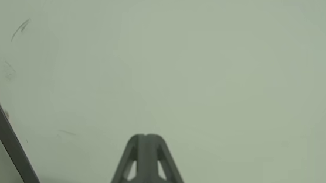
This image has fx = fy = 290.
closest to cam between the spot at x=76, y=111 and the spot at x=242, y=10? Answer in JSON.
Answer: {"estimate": "spot at x=242, y=10"}
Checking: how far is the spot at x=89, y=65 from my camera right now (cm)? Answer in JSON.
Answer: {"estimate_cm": 57.0}
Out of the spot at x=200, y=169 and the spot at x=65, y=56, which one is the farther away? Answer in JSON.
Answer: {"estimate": "spot at x=200, y=169"}
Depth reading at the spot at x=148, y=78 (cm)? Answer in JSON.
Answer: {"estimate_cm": 57.6}
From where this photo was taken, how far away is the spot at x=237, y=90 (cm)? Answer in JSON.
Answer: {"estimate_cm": 57.6}
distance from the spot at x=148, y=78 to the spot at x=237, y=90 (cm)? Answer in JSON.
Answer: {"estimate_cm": 17.9}
